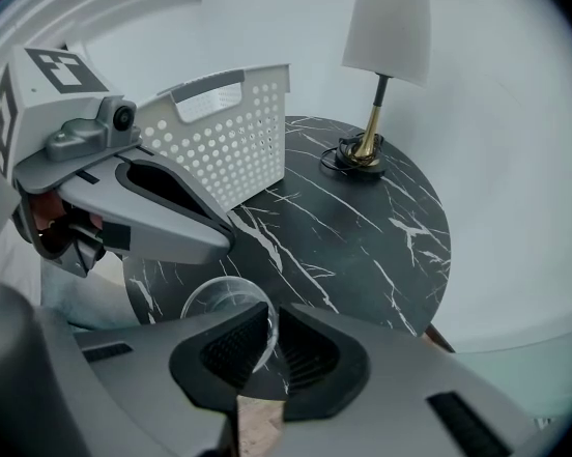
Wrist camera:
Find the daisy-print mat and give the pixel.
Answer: I don't see the daisy-print mat anywhere in the frame.
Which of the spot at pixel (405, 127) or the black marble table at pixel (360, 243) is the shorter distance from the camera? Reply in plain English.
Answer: That's the black marble table at pixel (360, 243).
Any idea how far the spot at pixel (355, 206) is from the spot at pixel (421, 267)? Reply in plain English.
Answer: About 156 mm, straight-line.
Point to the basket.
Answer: (224, 139)
